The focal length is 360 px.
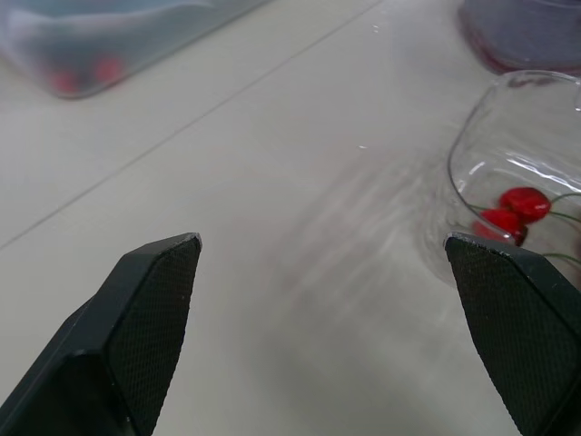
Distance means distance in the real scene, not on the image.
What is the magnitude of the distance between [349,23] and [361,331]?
354mm

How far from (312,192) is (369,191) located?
43 mm

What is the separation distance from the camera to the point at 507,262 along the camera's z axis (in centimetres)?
7.4

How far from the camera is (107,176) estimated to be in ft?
0.88

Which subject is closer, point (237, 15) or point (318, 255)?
point (318, 255)

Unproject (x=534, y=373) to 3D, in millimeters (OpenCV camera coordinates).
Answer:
(45, 29, 65)

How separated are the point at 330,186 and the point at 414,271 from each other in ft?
0.28

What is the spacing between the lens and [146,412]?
65mm

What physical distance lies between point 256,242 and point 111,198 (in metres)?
0.11

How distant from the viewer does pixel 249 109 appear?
0.32 m

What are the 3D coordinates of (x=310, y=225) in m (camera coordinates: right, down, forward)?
(0.014, 0.006, 0.251)

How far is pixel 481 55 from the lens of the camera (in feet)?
1.21

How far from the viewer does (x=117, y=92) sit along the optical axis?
1.069ft

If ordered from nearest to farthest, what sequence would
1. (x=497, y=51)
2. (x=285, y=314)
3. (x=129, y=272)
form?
1. (x=129, y=272)
2. (x=285, y=314)
3. (x=497, y=51)

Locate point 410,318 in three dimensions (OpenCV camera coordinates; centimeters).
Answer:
(7.2, 6.1, 21.6)

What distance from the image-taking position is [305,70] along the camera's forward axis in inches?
13.95

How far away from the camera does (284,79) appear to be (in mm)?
346

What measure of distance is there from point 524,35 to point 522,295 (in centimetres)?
34.5

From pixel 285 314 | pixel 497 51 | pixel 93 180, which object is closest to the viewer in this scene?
pixel 285 314

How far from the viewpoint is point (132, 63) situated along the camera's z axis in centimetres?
35.2

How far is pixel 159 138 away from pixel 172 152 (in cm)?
2.1

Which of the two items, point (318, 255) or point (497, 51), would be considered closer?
point (318, 255)

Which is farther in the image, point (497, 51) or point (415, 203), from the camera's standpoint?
point (497, 51)
